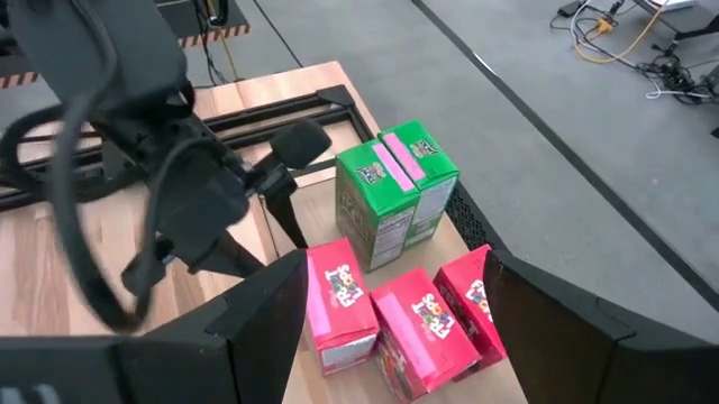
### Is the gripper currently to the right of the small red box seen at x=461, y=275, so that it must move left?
no

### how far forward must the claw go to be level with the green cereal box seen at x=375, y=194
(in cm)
17.8

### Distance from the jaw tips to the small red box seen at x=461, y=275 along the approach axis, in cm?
12.6

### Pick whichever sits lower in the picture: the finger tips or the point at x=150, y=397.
the point at x=150, y=397

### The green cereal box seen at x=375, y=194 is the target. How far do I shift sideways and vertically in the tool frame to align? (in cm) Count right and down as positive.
[-0.2, 3.9]

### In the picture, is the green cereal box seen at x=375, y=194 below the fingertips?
no

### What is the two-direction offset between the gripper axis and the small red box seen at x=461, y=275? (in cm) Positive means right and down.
[5.7, 8.1]

